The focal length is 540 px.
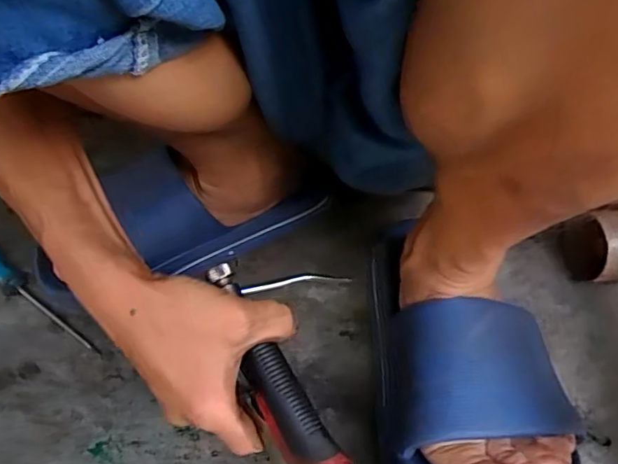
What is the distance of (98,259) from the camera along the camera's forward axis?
0.988ft

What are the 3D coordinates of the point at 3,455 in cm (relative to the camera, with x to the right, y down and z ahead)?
(-21.9, 16.0, 36.1)

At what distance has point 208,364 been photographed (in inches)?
11.87

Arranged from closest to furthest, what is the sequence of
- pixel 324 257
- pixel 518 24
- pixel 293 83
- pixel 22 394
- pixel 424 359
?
pixel 518 24 < pixel 293 83 < pixel 424 359 < pixel 22 394 < pixel 324 257

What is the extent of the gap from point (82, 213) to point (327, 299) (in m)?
0.234

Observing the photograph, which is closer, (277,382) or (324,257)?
(277,382)

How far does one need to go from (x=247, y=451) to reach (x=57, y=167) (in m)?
0.211

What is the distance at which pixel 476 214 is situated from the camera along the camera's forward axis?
0.289 meters

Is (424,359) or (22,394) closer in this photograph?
(424,359)

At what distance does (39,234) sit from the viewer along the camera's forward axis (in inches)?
12.13

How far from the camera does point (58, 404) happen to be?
392 mm

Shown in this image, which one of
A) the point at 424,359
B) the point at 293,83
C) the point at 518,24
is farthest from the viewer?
the point at 424,359

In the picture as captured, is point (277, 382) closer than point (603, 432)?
Yes

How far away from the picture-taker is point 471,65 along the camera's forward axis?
0.182 metres

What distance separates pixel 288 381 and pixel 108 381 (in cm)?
17.1

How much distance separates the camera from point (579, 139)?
18.3 centimetres

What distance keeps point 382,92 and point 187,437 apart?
11.16 inches

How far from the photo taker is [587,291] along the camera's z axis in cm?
50.3

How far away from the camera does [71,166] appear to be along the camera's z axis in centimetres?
33.1

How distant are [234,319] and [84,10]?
0.180 metres

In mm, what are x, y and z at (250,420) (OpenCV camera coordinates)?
(-36, 117, 329)

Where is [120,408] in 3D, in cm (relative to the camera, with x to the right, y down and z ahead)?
(-14.4, 13.5, 39.7)

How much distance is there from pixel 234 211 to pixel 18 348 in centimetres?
21.3
